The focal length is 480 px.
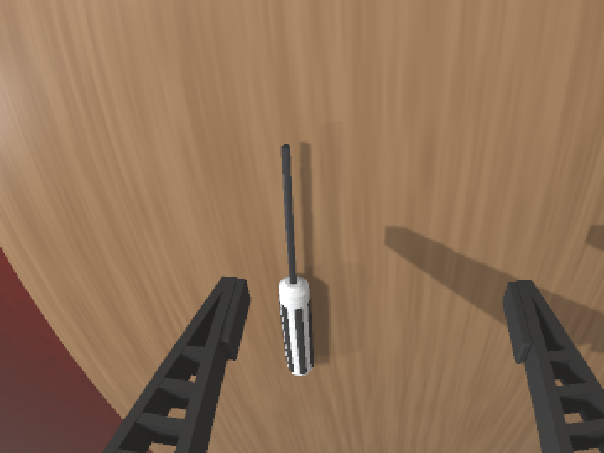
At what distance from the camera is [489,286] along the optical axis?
19.2 centimetres

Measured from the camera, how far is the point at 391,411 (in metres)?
0.276

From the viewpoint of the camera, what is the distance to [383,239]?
7.14 inches

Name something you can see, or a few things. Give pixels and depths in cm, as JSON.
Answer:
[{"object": "screwdriver", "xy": [294, 291], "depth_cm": 19.2}]

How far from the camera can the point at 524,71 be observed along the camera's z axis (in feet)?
0.421

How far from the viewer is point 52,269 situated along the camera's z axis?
0.232 meters

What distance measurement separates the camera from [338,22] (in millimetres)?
129

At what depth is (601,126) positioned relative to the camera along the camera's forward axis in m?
0.135

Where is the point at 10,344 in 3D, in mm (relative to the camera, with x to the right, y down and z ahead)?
(-1220, 521, 1745)

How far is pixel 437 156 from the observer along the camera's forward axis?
0.504ft

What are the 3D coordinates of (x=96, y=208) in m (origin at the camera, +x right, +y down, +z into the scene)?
(-0.088, -0.005, 0.195)
